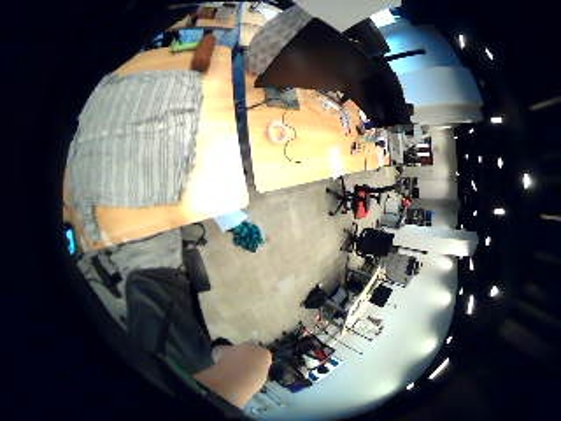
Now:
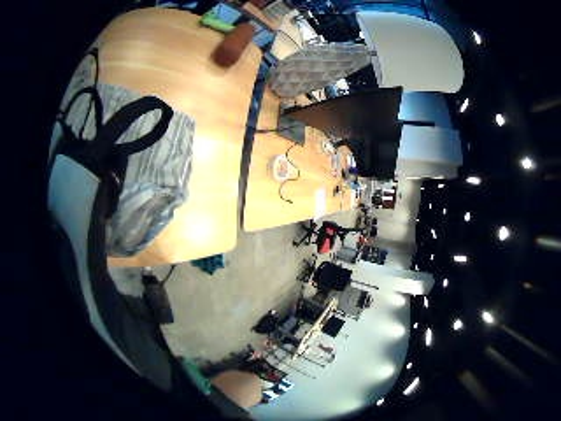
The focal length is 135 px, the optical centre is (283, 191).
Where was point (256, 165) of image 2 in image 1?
[254, 134]
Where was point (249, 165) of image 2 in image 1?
[248, 136]
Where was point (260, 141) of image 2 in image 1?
[252, 115]
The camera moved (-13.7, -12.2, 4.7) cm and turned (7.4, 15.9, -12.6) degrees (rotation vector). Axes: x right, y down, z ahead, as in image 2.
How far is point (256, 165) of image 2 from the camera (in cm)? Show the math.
In image 1: (254, 134)
Lens distortion: small
Without the rotation = (254, 134) rotated by (-7.4, -15.9, 12.6) degrees = (227, 140)
Parallax in x = 227 - 256 = -29 px
Pixels from centre = 227 - 283 = -56 px
Depth = (focal length × move right - pixels from centre × move ahead) / parallax = (135 × (-13.7) - (-56) × 4.7) / (-29) = (-1849.5 - (-263.2)) / (-29) = -1586.3 / (-29) = 54.7 cm
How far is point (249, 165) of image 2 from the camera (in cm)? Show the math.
In image 1: (248, 136)
Lens distortion: small
Without the rotation = (248, 136) rotated by (-7.4, -15.9, 12.6) degrees = (219, 140)
Parallax in x = 219 - 249 = -30 px
Pixels from centre = 219 - 283 = -64 px
Depth = (focal length × move right - pixels from centre × move ahead) / parallax = (135 × (-13.7) - (-64) × 4.7) / (-30) = (-1849.5 - (-300.8)) / (-30) = -1548.7 / (-30) = 51.6 cm
